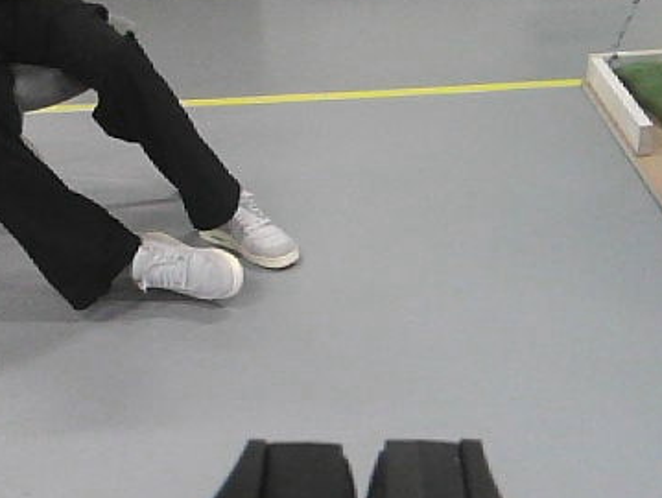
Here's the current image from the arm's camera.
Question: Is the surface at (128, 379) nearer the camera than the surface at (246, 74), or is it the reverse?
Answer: the surface at (128, 379)

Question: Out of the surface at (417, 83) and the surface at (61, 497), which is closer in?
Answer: the surface at (61, 497)

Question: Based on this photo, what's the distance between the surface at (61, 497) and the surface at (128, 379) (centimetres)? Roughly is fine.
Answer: 28 centimetres

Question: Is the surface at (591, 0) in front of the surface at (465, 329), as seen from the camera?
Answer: no

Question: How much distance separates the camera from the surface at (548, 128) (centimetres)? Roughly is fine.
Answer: 239 centimetres

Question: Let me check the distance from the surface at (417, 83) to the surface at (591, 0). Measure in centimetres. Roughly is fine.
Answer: 99 centimetres

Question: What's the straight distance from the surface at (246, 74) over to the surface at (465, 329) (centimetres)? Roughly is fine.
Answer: 152 centimetres

